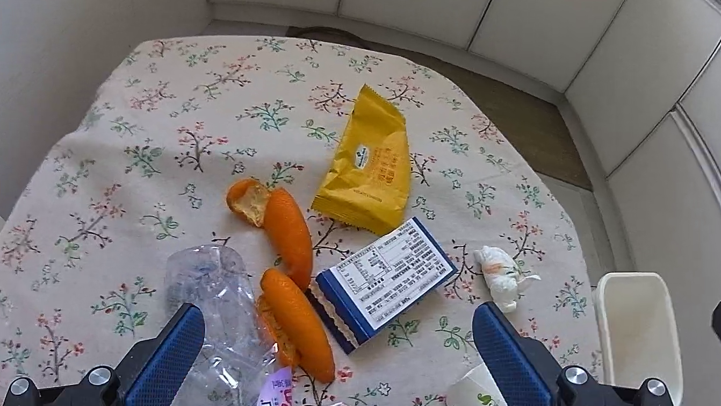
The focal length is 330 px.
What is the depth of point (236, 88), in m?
0.320
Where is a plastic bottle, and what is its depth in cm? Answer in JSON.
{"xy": [237, 377], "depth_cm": 16.7}
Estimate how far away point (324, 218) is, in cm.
27.0
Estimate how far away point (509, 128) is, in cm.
83.0
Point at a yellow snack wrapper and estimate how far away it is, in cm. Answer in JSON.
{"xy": [362, 190], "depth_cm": 26.8}
